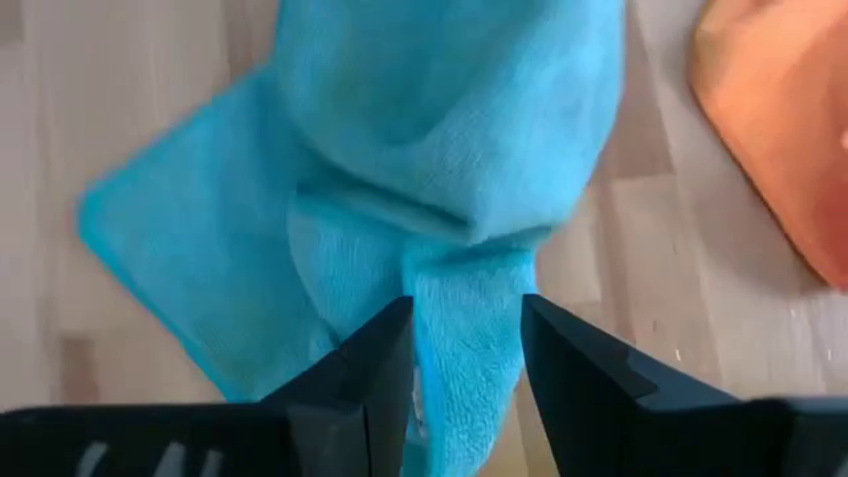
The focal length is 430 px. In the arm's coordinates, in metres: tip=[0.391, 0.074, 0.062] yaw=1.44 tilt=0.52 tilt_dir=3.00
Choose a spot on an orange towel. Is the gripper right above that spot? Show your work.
Orange towel: pixel (770, 54)
Where the gripper would land: (461, 311)
Gap right in the image: about 0.136 m
Gap up in the image: about 0.110 m
Image right, in the arm's axes = (cos(yaw), sin(yaw)) = (cos(1.44), sin(1.44)) = (0.130, 0.991)
Image up, in the arm's axes = (-sin(yaw), cos(yaw)) = (-0.991, 0.130)
Move = gap right * image right + gap up * image up = 0.136 * (0.130, 0.991) + 0.110 * (-0.991, 0.130) = (-0.091, 0.149) m
Target = tip + move = (0.391, 0.074) + (-0.091, 0.149) = (0.300, 0.223) m
Distance to move = sqrt((-0.091)^2 + 0.149^2) = 0.175 m
Lined up (within 0.02 m)? 0.175 >= 0.02, so no
